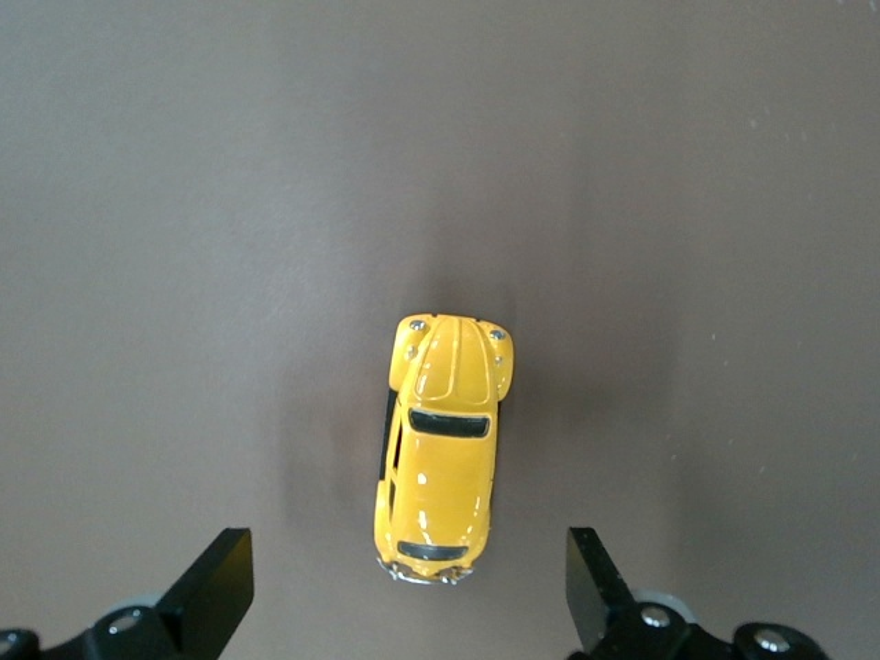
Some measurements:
jaw tip to the yellow beetle car at x=450, y=371 distance (cm) = 6
